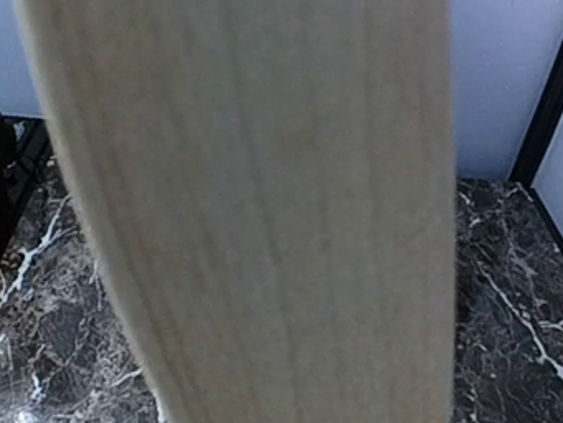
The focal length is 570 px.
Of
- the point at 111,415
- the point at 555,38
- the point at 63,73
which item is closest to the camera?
the point at 63,73

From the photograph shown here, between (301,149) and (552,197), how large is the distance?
859mm

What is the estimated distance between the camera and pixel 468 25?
28.42 inches

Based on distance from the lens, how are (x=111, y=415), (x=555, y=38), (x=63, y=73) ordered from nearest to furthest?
(x=63, y=73) < (x=111, y=415) < (x=555, y=38)

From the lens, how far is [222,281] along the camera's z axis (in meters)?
0.047

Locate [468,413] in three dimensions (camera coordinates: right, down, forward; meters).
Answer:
(0.176, 0.200, 0.507)

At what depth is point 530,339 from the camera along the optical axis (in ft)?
1.922

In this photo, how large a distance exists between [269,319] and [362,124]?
19mm

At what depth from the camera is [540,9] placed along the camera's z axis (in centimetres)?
70.7

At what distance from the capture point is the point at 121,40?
0.038 meters

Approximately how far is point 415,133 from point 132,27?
0.024m

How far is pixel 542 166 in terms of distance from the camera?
2.737 ft

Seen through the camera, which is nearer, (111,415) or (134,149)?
(134,149)

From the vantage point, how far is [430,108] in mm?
44

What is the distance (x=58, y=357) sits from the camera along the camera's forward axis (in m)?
0.502

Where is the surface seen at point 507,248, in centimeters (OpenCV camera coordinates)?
(29.8, 5.3, 70.7)

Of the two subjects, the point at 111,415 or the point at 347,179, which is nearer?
the point at 347,179

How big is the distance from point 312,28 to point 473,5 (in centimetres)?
75.9

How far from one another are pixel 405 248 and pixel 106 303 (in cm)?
55.7

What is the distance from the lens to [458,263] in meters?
0.675

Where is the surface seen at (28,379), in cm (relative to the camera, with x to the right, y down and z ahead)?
(-23.6, 15.7, 47.8)

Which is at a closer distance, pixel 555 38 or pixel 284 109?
pixel 284 109
